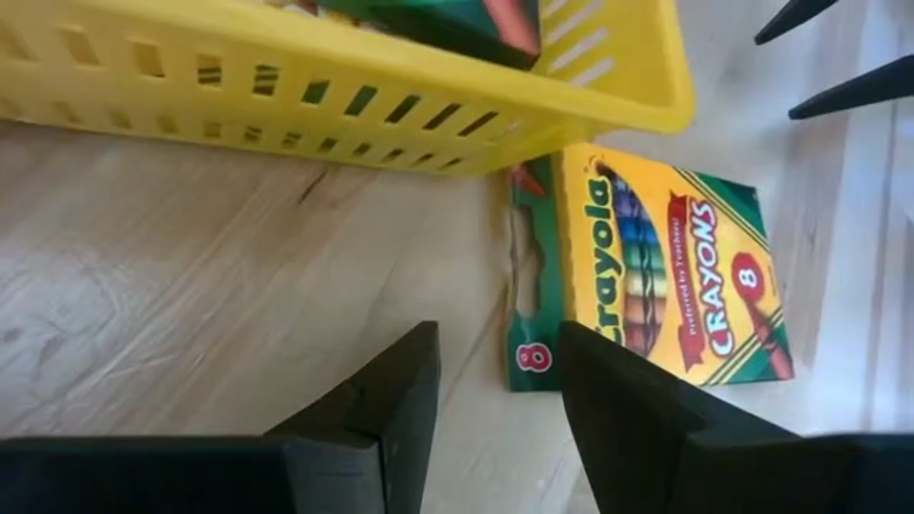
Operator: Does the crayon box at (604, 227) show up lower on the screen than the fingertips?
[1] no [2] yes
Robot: [1] no
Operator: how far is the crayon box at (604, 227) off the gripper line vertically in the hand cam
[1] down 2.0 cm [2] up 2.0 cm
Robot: [2] up 2.0 cm
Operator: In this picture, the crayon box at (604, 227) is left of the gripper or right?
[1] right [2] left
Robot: [1] right
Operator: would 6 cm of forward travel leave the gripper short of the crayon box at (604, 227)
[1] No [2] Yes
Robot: [1] No
